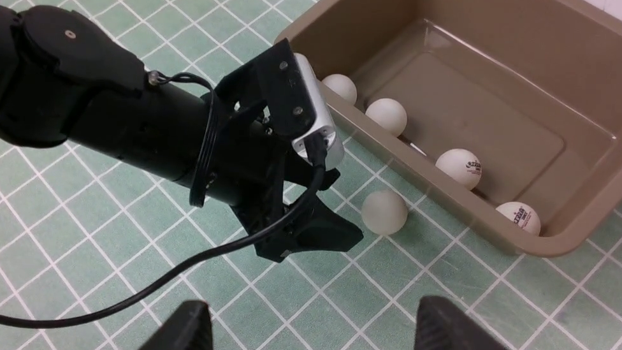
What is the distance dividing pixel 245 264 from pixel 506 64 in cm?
33.6

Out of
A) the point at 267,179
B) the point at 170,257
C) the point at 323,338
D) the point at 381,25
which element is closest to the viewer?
the point at 267,179

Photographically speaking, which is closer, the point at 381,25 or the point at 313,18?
the point at 313,18

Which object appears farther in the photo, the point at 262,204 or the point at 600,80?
the point at 600,80

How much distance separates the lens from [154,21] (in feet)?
2.291

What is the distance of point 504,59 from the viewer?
0.605 m

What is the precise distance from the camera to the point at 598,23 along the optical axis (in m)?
0.507

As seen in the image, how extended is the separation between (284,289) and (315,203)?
0.469ft

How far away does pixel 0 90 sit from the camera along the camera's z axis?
288 mm

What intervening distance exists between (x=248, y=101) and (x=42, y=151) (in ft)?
1.108

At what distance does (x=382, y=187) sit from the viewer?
21.61 inches

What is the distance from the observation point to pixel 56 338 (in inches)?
19.48

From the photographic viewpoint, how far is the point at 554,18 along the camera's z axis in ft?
1.753

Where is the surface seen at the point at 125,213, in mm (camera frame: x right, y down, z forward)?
(-181, 37, 557)

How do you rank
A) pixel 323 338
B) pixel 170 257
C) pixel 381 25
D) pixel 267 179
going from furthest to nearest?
pixel 381 25, pixel 170 257, pixel 323 338, pixel 267 179

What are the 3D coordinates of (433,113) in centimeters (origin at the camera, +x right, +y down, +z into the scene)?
(12.3, -6.2, 58.7)

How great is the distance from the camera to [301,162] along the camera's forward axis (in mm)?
407

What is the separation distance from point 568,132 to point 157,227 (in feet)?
1.316

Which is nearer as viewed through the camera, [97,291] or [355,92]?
[97,291]

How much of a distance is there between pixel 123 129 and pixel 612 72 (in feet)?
1.394

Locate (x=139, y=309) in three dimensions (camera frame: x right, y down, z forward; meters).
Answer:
(-0.152, 0.119, 0.503)

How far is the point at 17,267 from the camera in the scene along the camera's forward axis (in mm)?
533

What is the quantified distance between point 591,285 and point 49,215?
1.628 ft
